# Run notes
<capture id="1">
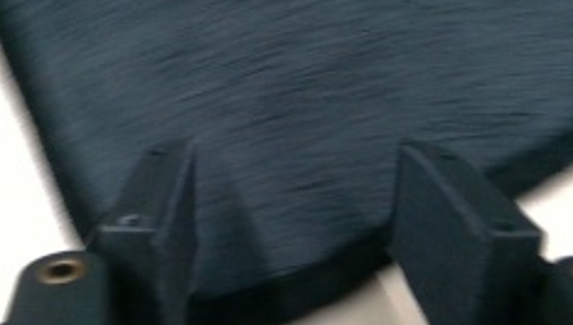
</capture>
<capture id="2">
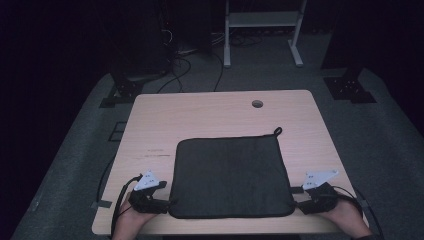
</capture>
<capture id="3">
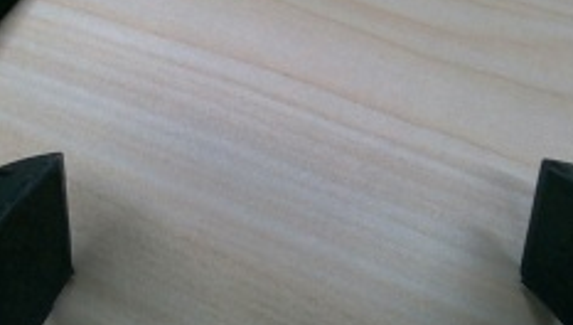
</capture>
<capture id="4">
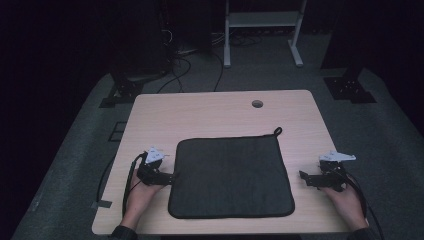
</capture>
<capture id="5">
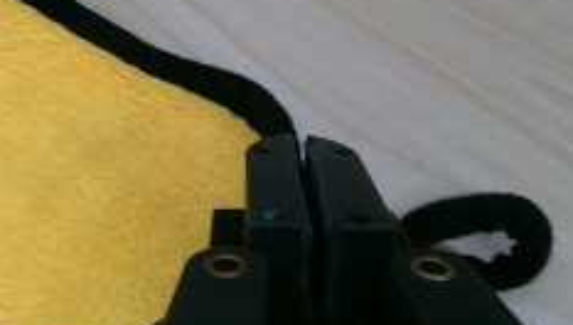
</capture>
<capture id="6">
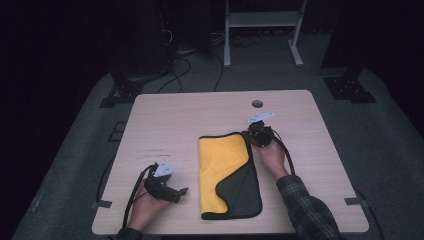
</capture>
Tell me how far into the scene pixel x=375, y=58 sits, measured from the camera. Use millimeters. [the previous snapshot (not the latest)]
180 mm
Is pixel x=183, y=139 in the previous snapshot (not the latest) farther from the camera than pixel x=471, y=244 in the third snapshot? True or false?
true
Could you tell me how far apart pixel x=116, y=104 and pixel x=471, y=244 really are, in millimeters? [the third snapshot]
79 mm
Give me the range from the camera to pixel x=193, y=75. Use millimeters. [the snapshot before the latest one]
166 mm
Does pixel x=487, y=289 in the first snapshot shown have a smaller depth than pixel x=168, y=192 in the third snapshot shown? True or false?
true
